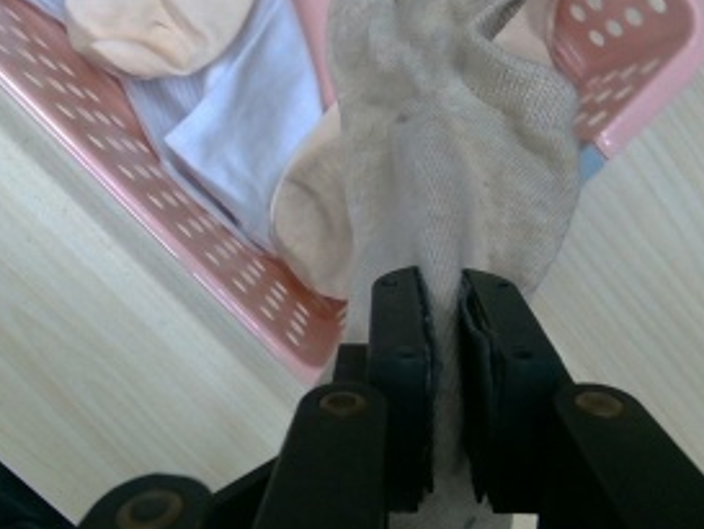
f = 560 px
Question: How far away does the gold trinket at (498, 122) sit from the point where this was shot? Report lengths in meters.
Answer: Not in this picture.

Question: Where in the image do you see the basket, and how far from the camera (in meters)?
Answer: (272, 292), 0.254 m

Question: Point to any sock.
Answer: (452, 192)

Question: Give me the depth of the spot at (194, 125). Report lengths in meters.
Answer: 0.244

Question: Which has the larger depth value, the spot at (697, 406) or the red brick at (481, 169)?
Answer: Not in frame.

